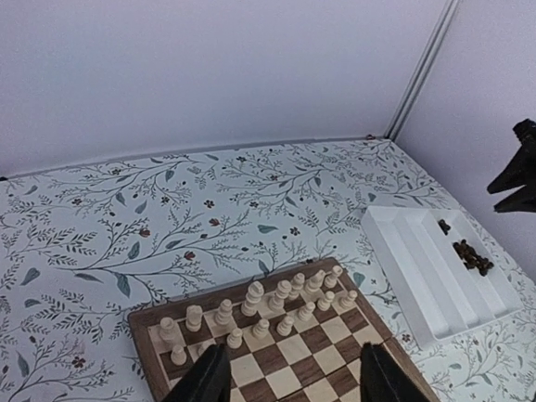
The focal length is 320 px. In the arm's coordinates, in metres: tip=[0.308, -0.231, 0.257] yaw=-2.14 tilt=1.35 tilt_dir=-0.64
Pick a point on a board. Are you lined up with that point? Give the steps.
Board: pixel (298, 379)
Where the gripper would land, going straight down: below the picture
Error right in the picture ≈ 0.073 m
Error up in the picture ≈ 0.071 m
Picture right, in the arm's axes = (cos(yaw), sin(yaw)) = (cos(-2.14), sin(-2.14)) = (-0.539, -0.842)
Picture up, in the arm's axes = (-sin(yaw), cos(yaw)) = (0.842, -0.539)
Move = error right · picture right + error up · picture up = 0.073 · (-0.539, -0.842) + 0.071 · (0.842, -0.539) = (0.020, -0.100) m
Goal = tip + move = (0.308, -0.231) + (0.020, -0.100) = (0.328, -0.331) m
Length of the move = √(0.020² + (-0.100)²) = 0.102 m
Lined up (within 0.02 m)? 0.102 ≥ 0.02, so no
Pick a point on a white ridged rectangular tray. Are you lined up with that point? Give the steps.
White ridged rectangular tray: pixel (448, 300)
Where the gripper would land, going straight down: below the picture
Error right in the picture ≈ 0.321 m
Error up in the picture ≈ 0.205 m
Picture right, in the arm's axes = (cos(yaw), sin(yaw)) = (cos(-2.14), sin(-2.14)) = (-0.539, -0.842)
Picture up, in the arm's axes = (-sin(yaw), cos(yaw)) = (0.842, -0.539)
Move = error right · picture right + error up · picture up = 0.321 · (-0.539, -0.842) + 0.205 · (0.842, -0.539) = (0.000, -0.381) m
Goal = tip + move = (0.308, -0.231) + (0.000, -0.381) = (0.308, -0.612) m
Length of the move = √(0.000² + (-0.381)²) = 0.381 m
Lined up (within 0.02 m)? 0.381 ≥ 0.02, so no
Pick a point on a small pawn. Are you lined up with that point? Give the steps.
Small pawn: pixel (325, 304)
Where the gripper would land, going straight down: below the picture
Error right in the picture ≈ 0.104 m
Error up in the picture ≈ 0.166 m
Picture right, in the arm's axes = (cos(yaw), sin(yaw)) = (cos(-2.14), sin(-2.14)) = (-0.539, -0.842)
Picture up, in the arm's axes = (-sin(yaw), cos(yaw)) = (0.842, -0.539)
Move = error right · picture right + error up · picture up = 0.104 · (-0.539, -0.842) + 0.166 · (0.842, -0.539) = (0.084, -0.177) m
Goal = tip + move = (0.308, -0.231) + (0.084, -0.177) = (0.392, -0.408) m
Length of the move = √(0.084² + (-0.177)²) = 0.196 m
Lined up (within 0.02 m)? 0.196 ≥ 0.02, so no
